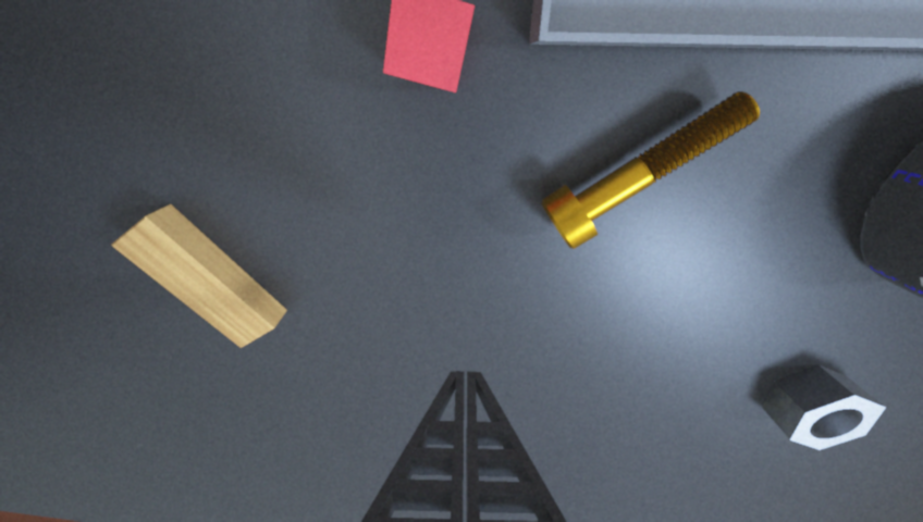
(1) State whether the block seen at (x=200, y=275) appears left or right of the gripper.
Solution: The block seen at (x=200, y=275)? left.
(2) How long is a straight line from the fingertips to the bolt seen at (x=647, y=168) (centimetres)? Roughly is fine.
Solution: roughly 9 centimetres
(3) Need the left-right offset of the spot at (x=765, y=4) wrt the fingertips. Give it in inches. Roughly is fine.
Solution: 4 inches to the right.
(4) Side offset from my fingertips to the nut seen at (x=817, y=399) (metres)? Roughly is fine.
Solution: My estimate is 0.18 metres to the right.
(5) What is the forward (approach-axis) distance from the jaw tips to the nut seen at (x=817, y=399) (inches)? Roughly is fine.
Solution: Around 2 inches to go.
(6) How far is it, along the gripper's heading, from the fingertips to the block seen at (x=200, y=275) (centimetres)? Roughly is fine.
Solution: Around 5 centimetres to go.
